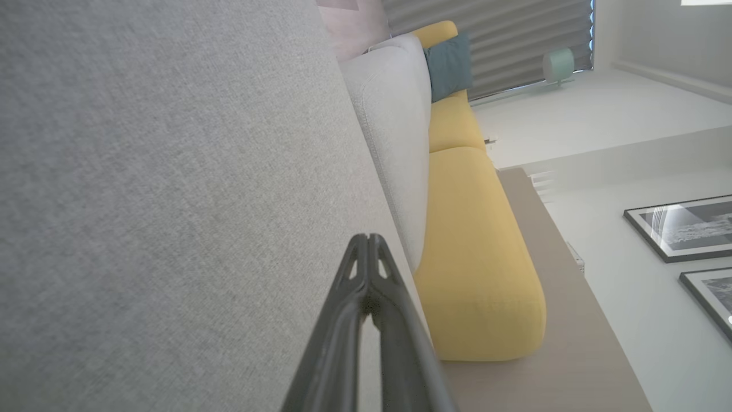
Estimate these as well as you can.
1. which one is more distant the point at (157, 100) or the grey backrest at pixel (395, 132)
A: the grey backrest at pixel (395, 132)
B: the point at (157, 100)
A
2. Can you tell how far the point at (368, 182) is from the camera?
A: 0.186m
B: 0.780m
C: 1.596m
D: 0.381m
D
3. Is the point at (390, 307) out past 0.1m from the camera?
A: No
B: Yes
A
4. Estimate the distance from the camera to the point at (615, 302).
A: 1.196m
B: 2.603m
A
